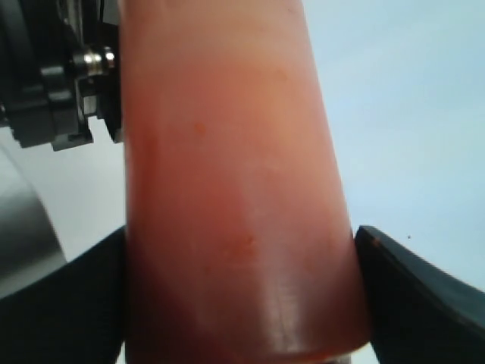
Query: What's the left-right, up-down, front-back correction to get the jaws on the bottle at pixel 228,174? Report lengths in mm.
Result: left: 5 millimeters, up: 40 millimeters and back: 16 millimeters
